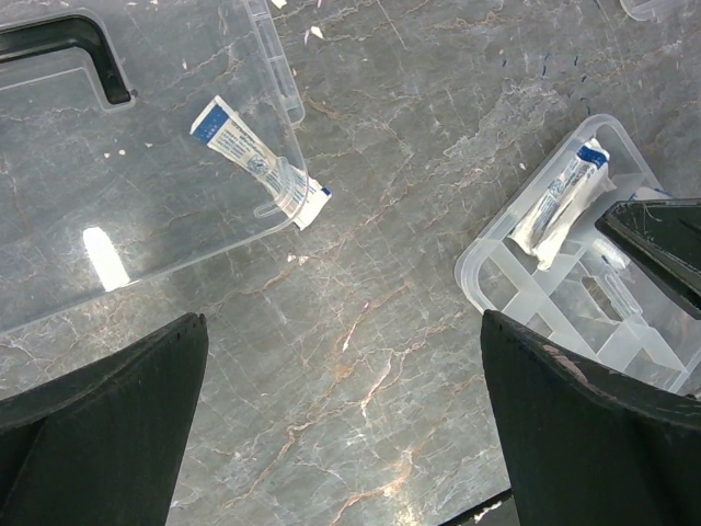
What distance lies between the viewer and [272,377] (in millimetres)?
279

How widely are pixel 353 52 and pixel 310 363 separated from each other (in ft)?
0.605

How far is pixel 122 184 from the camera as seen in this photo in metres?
0.242

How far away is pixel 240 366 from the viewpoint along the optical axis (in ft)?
0.893

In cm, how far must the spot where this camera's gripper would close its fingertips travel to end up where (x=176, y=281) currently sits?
14.1

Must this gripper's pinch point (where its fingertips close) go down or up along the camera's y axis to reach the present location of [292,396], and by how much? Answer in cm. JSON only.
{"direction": "down", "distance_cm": 6.1}

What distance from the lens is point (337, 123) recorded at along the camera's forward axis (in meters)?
0.275

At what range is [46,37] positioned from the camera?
0.204 metres

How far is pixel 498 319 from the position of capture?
13.3 cm

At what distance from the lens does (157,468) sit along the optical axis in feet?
0.356

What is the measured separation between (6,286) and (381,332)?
20.4 centimetres

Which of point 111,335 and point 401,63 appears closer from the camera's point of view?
point 111,335

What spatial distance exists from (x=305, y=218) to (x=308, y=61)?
0.088m

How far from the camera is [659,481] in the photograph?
64 millimetres

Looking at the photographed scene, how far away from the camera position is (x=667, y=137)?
0.359 metres

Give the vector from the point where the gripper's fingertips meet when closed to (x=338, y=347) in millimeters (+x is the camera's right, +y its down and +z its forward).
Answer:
(-4, 33, 141)

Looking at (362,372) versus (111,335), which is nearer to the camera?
(111,335)

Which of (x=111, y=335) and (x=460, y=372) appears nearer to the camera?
(x=111, y=335)

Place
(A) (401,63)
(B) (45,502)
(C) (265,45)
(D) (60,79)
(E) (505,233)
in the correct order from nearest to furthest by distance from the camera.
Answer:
1. (B) (45,502)
2. (D) (60,79)
3. (C) (265,45)
4. (A) (401,63)
5. (E) (505,233)

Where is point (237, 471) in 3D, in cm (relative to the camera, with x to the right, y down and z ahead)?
(-6.7, 12.4, 27.9)

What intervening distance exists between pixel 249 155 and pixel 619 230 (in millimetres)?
217

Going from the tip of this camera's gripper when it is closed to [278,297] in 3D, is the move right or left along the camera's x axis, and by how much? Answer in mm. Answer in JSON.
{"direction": "left", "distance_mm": 39}

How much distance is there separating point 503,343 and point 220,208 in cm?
18.1

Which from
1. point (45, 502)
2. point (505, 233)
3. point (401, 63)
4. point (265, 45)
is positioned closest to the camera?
point (45, 502)

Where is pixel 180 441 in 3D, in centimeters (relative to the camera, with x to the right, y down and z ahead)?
(-4.5, 4.7, 12.4)

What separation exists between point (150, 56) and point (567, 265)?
29.1 cm

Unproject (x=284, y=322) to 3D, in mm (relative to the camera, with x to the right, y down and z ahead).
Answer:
(-39, 35, 278)
